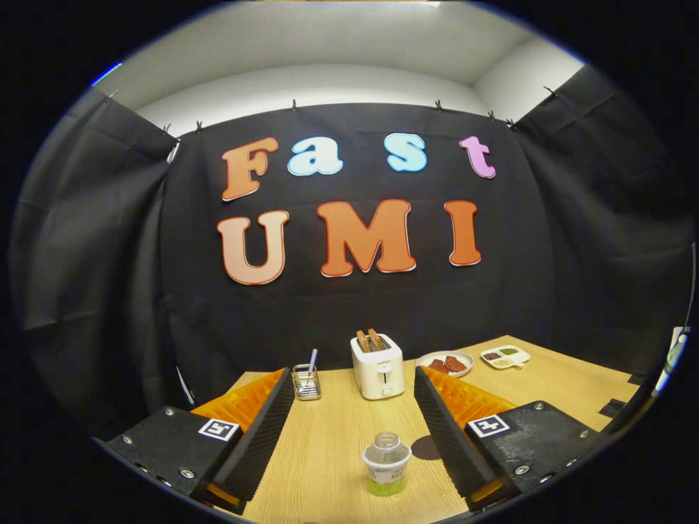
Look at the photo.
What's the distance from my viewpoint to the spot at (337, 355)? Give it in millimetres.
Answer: The depth is 810 mm.
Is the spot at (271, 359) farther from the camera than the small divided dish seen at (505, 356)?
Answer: Yes
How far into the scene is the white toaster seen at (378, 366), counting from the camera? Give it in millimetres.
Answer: Maybe 527 mm.
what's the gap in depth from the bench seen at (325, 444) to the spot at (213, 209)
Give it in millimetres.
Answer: About 508 mm further away.
